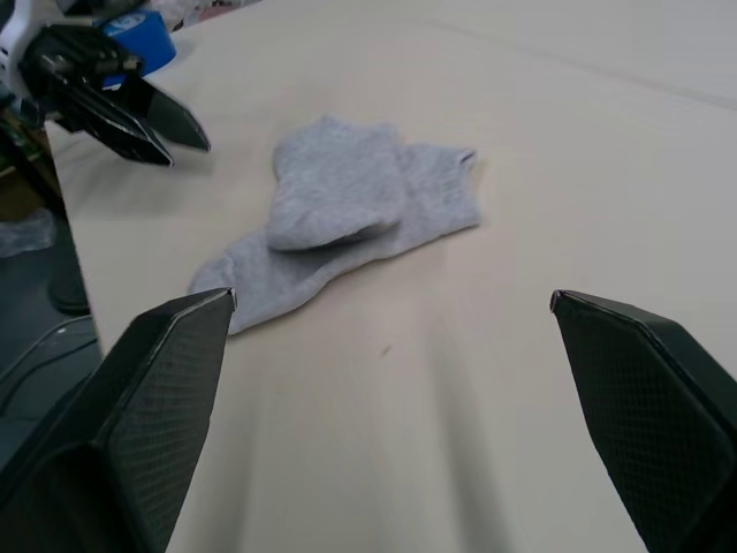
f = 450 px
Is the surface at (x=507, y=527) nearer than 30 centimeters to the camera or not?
yes

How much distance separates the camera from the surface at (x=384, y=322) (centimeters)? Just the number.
21.0

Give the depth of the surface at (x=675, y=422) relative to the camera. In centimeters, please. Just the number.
6.3

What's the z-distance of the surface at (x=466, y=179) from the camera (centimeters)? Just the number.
26.9

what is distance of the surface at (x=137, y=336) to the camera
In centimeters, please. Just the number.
7.1

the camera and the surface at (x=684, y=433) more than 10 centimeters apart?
no

